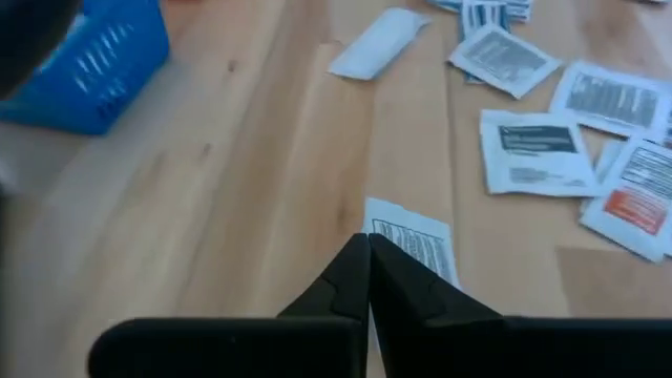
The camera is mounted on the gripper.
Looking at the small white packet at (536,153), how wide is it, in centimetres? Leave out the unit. 5.3
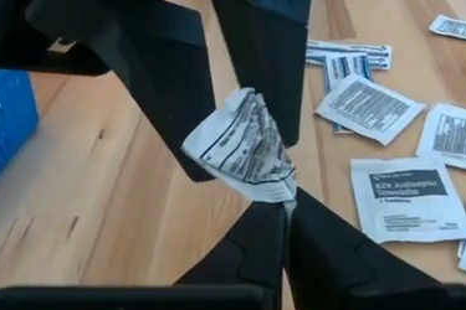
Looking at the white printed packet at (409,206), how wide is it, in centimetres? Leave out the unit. 5.3
